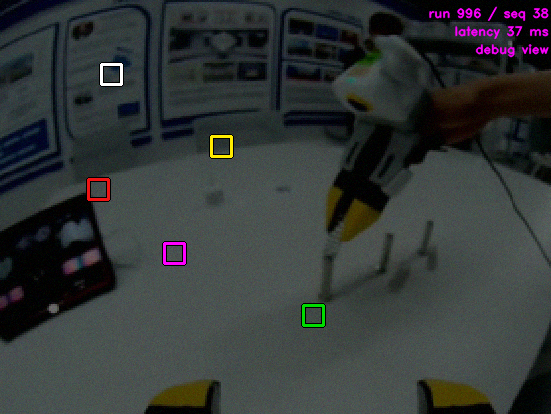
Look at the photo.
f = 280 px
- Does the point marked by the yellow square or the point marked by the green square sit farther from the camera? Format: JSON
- {"result": "point marked by the yellow square"}
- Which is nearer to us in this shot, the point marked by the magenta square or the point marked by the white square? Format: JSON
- {"result": "point marked by the magenta square"}
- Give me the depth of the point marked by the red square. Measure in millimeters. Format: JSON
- {"result_mm": 778}
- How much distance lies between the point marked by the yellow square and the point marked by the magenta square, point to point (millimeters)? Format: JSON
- {"result_mm": 825}
